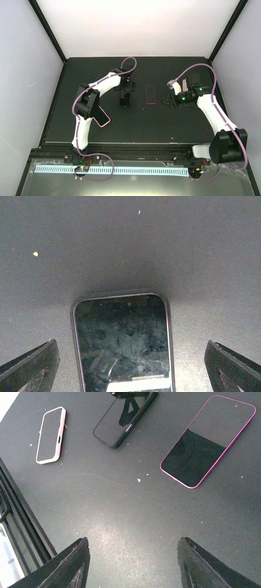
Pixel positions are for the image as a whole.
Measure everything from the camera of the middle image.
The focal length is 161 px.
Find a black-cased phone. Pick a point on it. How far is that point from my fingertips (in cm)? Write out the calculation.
Where the fingertips would meet: pixel (131, 350), depth ≈ 9.6 cm
Black-cased phone: pixel (122, 339), depth ≈ 13.0 cm
Forward = object depth - fingertip depth = 13.0 - 9.6 = 3.4 cm
Right of the fingertips ≈ -0.7 cm
Down from the fingertips ≈ 0.3 cm
Straight-line distance = sqrt(forward^2 + right^2 + down^2) = sqrt(3.4^2 + (-0.7)^2 + 0.3^2) = 3.5 cm
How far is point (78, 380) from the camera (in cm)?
13.8
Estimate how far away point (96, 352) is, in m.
0.133
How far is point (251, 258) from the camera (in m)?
0.127
